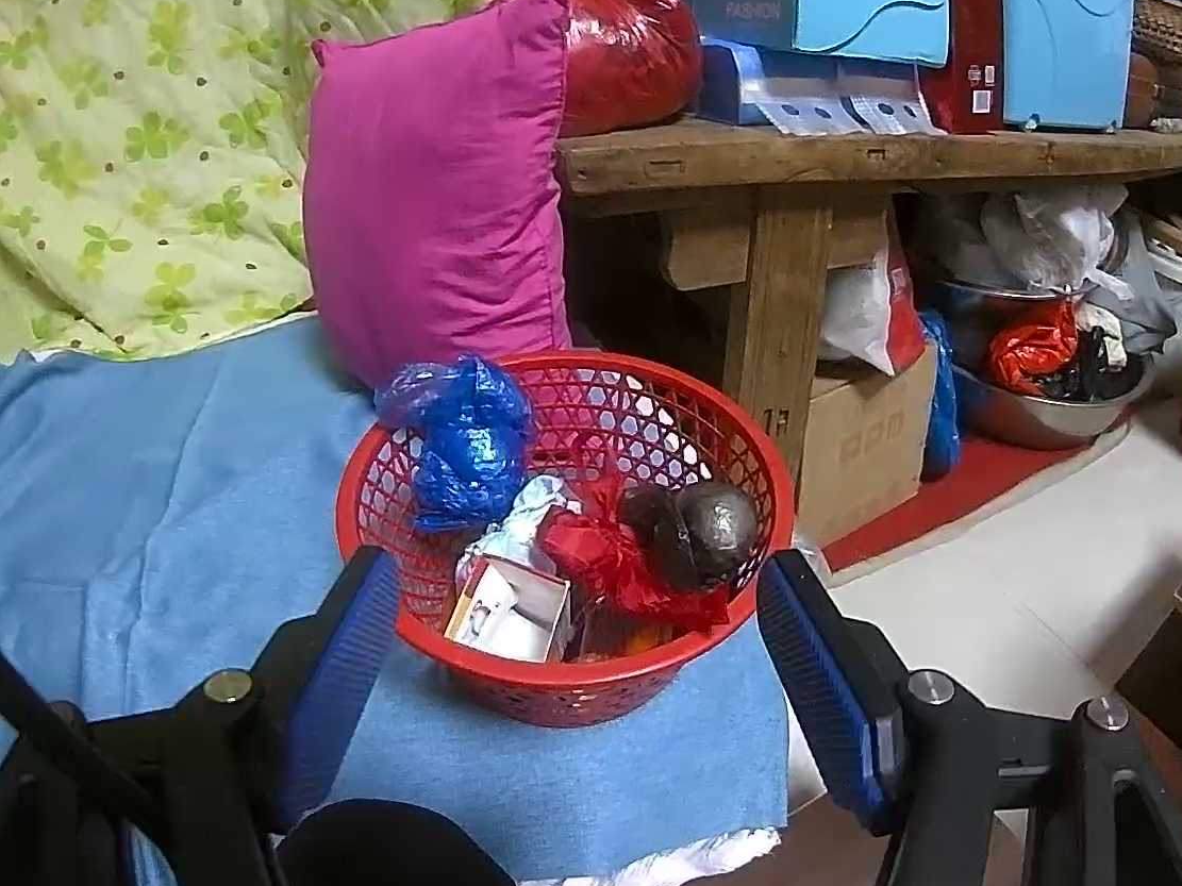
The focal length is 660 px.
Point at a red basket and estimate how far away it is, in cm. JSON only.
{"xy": [562, 680], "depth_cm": 24.5}
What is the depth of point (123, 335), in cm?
92.8
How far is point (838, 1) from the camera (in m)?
0.489
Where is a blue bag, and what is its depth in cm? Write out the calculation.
Pixel: (466, 443)
Opposite edges: (414, 459), (533, 420)
Apparent size = √((533 - 414)² + (459 - 420)²) = 125 px
Actual size ≈ 7.4 cm
Distance from the camera = focal length · actual size / apparent size = 660 · 7.4 / 125 = 39.1 cm
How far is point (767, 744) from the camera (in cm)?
36.7
